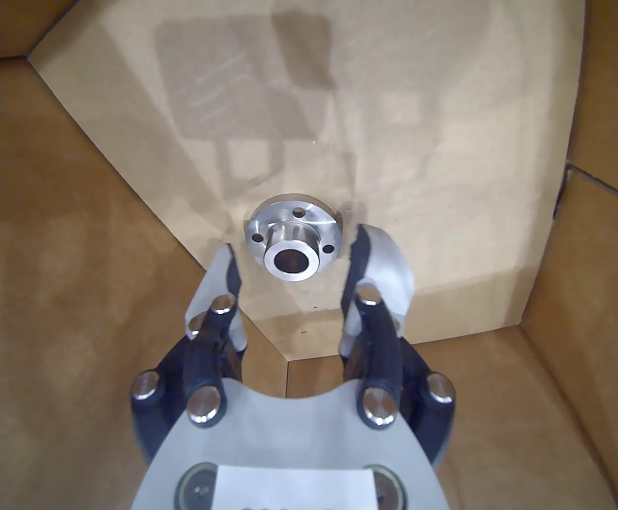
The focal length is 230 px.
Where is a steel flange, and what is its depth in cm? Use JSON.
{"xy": [289, 233], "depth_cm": 12.0}
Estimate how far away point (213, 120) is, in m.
0.100
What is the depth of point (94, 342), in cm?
9.5
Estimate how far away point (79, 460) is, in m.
0.077
